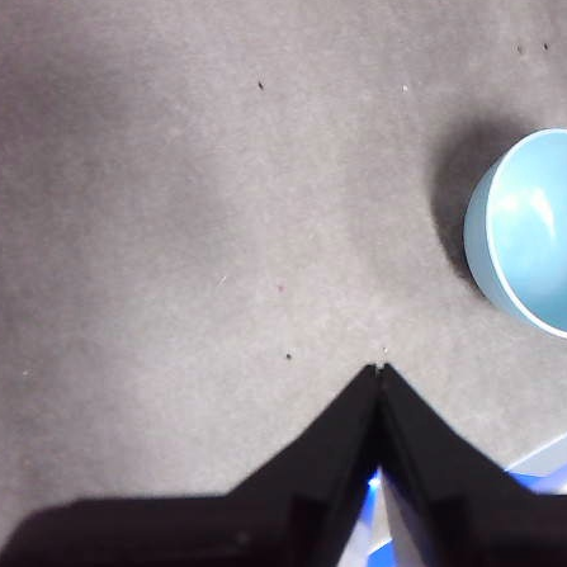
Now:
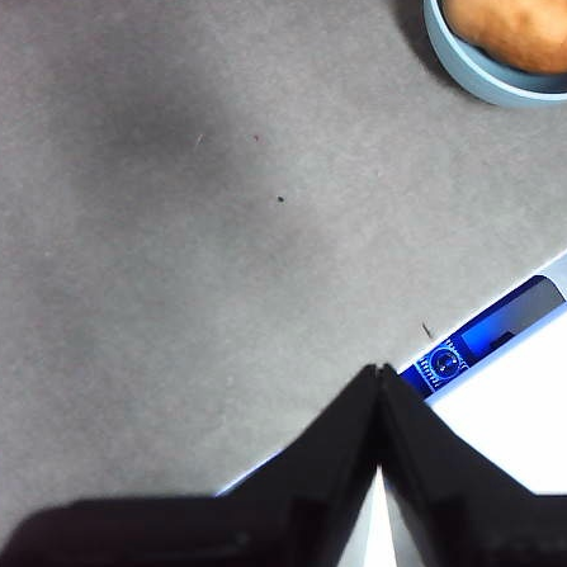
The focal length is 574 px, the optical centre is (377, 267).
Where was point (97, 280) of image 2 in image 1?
[73, 412]
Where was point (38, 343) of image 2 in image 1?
out of view
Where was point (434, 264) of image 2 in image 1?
hidden
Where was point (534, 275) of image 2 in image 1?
hidden
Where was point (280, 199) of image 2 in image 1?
[289, 357]
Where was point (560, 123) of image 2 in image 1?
[544, 334]
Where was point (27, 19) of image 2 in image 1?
[74, 106]
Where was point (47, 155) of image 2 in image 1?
[57, 260]
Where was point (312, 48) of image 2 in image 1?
[353, 213]
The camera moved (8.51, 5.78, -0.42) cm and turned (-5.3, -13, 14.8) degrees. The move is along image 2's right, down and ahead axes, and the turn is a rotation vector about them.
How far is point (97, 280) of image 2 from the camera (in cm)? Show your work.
Same point in image 1: (73, 412)
Lens distortion: small
With the camera's turn undone = (73, 412) rotated by (5.3, 13, -14.8) degrees = (262, 397)
Shift in x = 262 - 97 = 165 px
Pixels from centre = 262 - 377 = -115 px
Depth = (focal length * move right - pixels from centre * move ahead) / shift = (574 * 8.51 - (-115) * (-0.42)) / 165 = (4884.74 - 48.3) / 165 = 4836.44 / 165 = 29.3 cm
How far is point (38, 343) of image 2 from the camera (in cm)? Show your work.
Same point in image 1: out of view, so can't triangulate
Depth: about 28.4 cm
